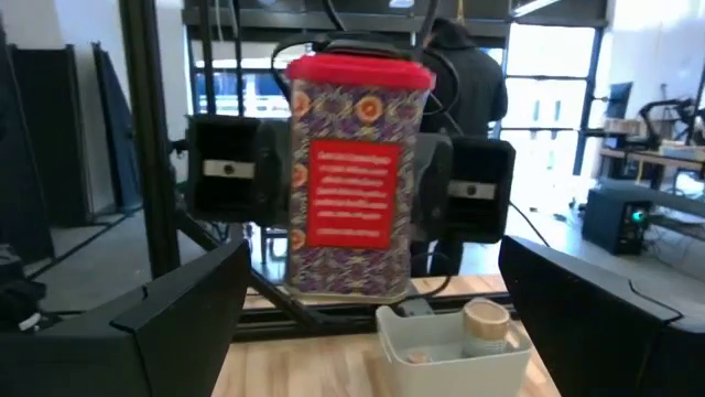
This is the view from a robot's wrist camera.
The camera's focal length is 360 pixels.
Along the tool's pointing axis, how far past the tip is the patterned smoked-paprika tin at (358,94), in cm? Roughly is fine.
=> 2cm
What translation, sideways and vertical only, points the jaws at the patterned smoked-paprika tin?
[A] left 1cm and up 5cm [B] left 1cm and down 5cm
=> A
